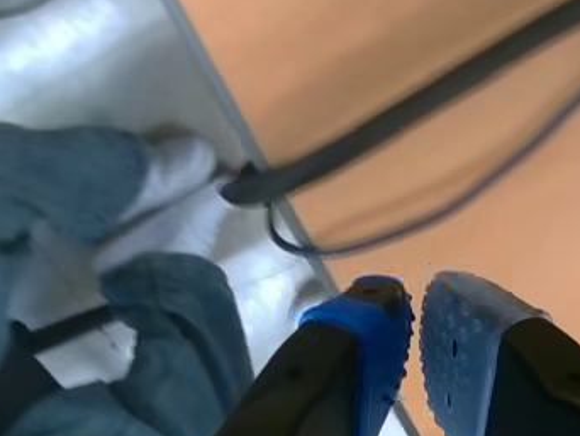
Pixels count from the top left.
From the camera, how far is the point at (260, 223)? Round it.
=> The z-distance from the camera to the point at (260, 223) is 122 centimeters.
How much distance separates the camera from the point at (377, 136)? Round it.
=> The depth at the point at (377, 136) is 32 centimeters.
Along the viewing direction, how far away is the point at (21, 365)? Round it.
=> Along the camera's viewing axis, the point at (21, 365) is 87 centimeters out.
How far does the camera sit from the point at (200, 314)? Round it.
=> From the lens, the point at (200, 314) is about 100 centimeters away.
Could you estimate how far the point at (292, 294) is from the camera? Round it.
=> The point at (292, 294) lies at roughly 126 centimeters from the camera.
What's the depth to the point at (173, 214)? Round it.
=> The distance from the camera to the point at (173, 214) is 109 centimeters.
